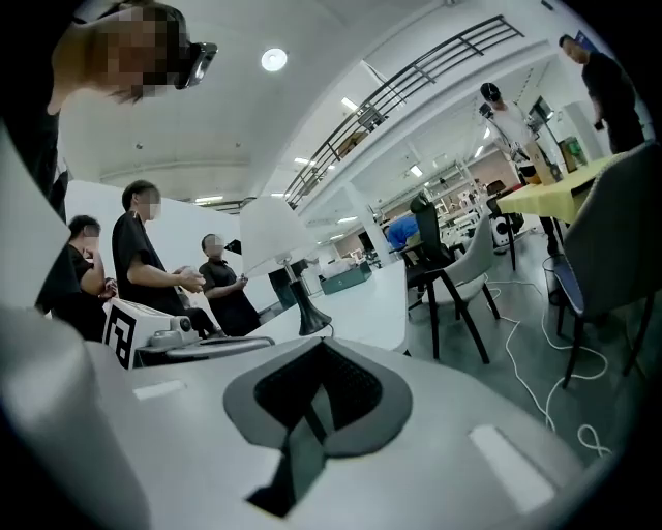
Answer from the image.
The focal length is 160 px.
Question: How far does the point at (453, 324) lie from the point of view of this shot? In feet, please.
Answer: Approximately 3.3 ft.

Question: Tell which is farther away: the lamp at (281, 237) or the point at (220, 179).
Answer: The point at (220, 179).

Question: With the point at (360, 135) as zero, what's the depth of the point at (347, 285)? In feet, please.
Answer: Approximately -7.5 ft.

